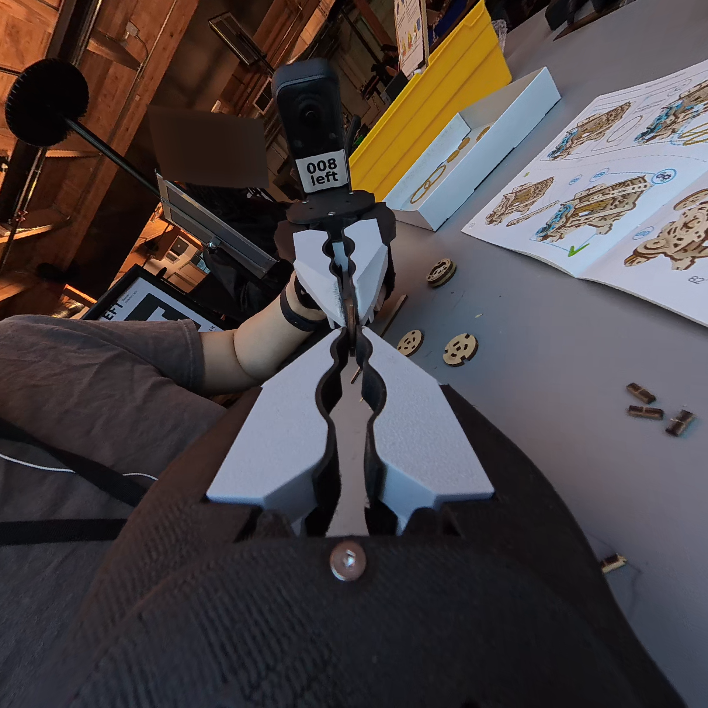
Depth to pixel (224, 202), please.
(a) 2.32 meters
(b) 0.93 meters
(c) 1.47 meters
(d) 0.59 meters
b
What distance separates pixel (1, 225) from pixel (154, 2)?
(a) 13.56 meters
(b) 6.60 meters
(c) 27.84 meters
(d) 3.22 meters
d
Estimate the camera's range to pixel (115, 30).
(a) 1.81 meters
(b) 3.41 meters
b
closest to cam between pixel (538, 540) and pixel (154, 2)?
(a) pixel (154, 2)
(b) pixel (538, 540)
b
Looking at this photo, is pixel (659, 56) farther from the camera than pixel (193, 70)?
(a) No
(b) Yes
a
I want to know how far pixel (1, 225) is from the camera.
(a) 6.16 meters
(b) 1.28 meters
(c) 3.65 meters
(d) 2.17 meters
c
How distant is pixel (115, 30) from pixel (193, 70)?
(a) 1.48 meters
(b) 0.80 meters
b
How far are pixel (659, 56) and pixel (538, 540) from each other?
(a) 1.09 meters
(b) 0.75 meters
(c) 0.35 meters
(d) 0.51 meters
c
